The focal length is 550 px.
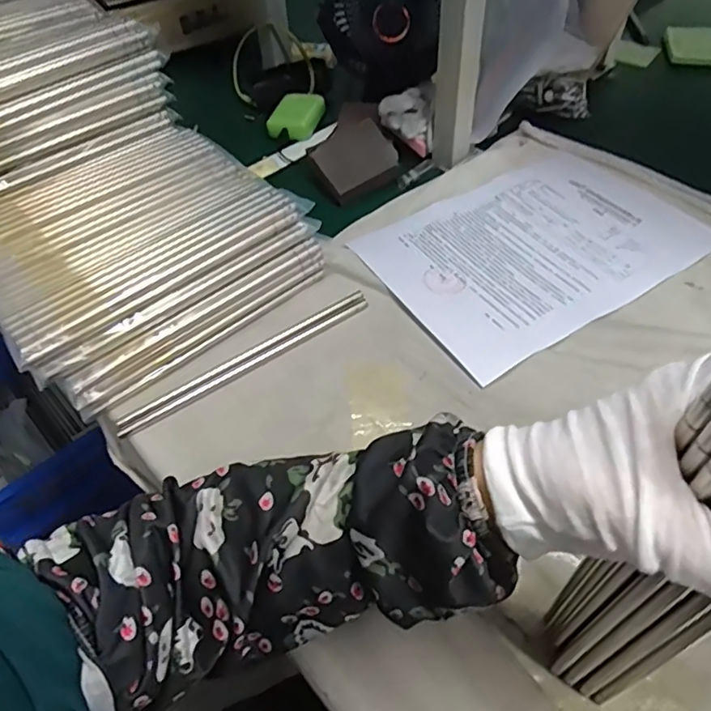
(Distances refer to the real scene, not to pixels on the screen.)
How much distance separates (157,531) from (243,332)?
252 mm

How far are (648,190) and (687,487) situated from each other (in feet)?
1.648

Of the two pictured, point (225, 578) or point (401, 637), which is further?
point (401, 637)

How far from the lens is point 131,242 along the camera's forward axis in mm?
431

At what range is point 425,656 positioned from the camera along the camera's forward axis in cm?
30.9

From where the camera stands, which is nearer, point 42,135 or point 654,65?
point 42,135

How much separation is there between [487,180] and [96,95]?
40.0 cm

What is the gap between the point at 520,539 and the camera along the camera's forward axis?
0.688 ft

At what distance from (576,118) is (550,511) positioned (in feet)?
2.056

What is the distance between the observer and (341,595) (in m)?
0.252

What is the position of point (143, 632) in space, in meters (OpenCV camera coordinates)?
(-0.089, 0.117, 0.234)

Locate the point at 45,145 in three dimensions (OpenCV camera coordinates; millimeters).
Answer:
(-272, -185, 487)

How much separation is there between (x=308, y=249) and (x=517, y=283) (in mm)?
192

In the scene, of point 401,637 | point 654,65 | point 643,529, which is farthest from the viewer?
point 654,65

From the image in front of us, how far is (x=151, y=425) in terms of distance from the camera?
425 mm

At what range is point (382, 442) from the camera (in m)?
0.252

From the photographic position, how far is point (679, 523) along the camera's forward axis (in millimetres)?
170

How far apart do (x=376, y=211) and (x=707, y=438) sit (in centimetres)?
45.5

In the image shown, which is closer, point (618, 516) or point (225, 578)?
point (618, 516)

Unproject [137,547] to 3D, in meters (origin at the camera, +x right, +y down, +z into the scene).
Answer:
(-0.098, 0.086, 0.249)

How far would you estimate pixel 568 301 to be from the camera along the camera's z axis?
19.06 inches

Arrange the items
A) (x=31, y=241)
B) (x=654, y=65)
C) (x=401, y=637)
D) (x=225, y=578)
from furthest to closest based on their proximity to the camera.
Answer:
(x=654, y=65), (x=31, y=241), (x=401, y=637), (x=225, y=578)

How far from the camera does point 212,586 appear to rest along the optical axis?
25.4cm
